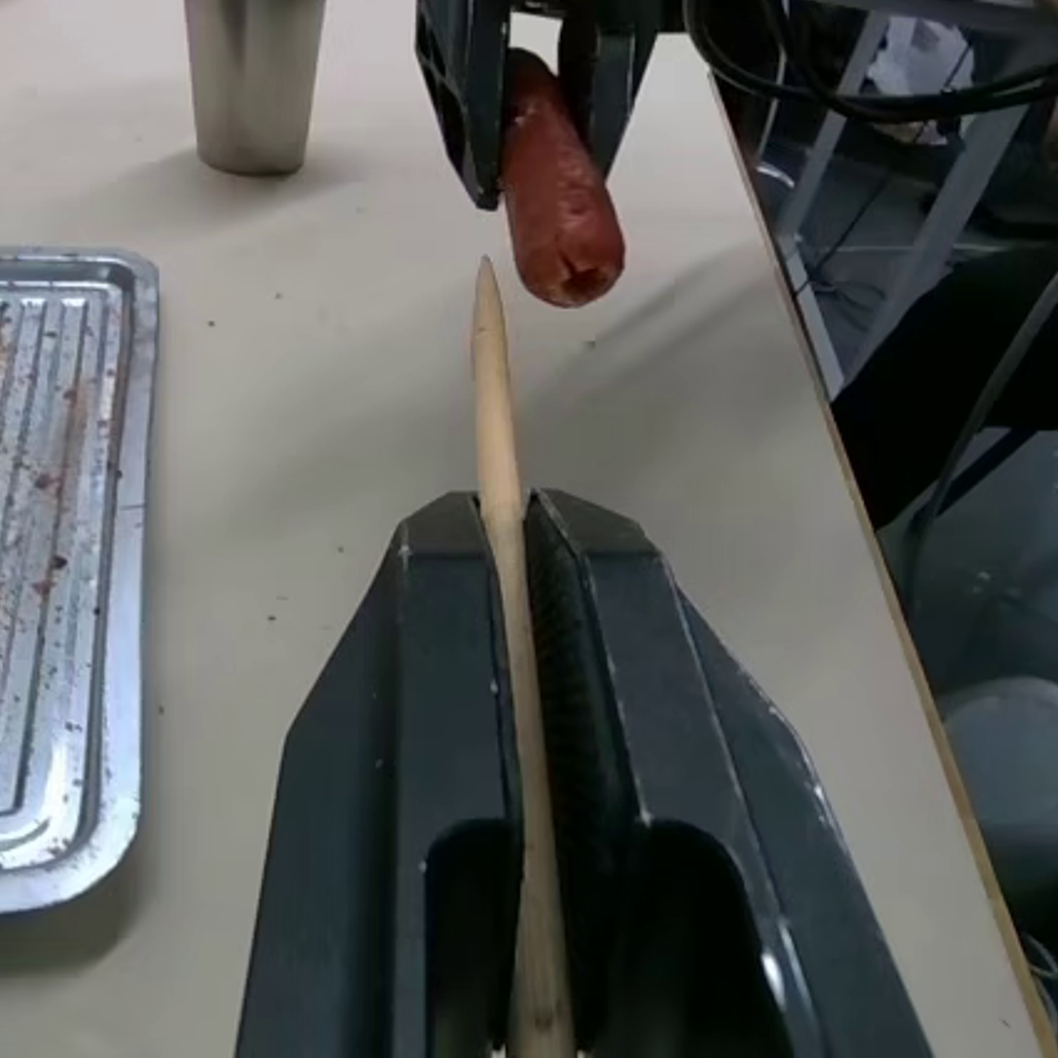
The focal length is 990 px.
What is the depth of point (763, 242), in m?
0.425
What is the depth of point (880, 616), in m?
0.255
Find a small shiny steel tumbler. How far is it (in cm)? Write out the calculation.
Location: (255, 46)
Edges: (188, 43), (316, 61)
Size in pixels = √((316 - 188)² + (61 - 43)²) = 129 px
Actual size ≈ 5.1 cm
Depth = focal length × actual size / size in pixels = 990 × 5.1 / 129 = 39.1 cm
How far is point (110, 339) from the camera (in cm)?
30.0
